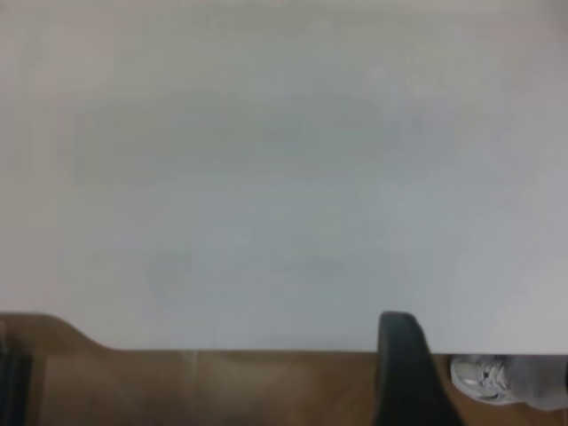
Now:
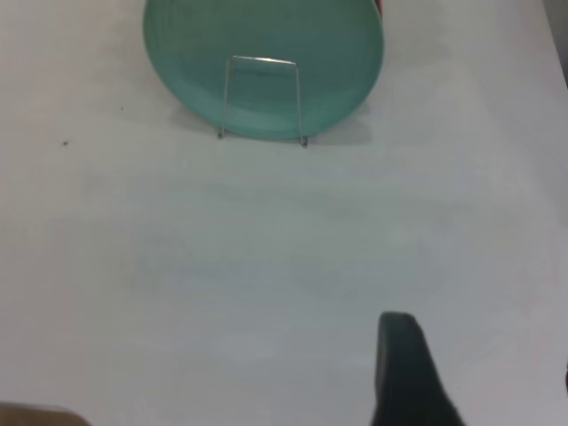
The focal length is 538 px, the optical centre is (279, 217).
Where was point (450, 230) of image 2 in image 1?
[450, 89]
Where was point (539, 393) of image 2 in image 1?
[538, 263]
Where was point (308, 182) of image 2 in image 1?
[287, 41]
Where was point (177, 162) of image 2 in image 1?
[131, 26]
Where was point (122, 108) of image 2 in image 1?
out of view
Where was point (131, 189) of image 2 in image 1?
[82, 64]
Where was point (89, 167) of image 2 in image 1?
[28, 39]
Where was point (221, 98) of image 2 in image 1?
out of view
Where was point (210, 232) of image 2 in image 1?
[179, 111]
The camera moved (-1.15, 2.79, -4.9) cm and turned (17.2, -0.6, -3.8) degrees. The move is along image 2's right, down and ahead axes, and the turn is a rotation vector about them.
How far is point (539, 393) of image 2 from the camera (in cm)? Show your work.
Same point in image 1: (538, 263)
Lens distortion: small
Corrected for the turn = (538, 263) rotated by (-17.2, 0.6, 3.8) degrees = (557, 456)
Shift in y = 456 - 393 = 63 px
Pixels from centre = 456 - 217 = 239 px
Depth = (focal length * move down - pixels from centre * move ahead) / shift = (538 * 2.79 - 239 * (-4.9)) / 63 = (1501.02 - (-1171.1)) / 63 = 2672.12 / 63 = 42.4 cm
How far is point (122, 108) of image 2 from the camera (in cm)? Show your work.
Same point in image 1: out of view, so can't triangulate
Depth ~ 55.3 cm
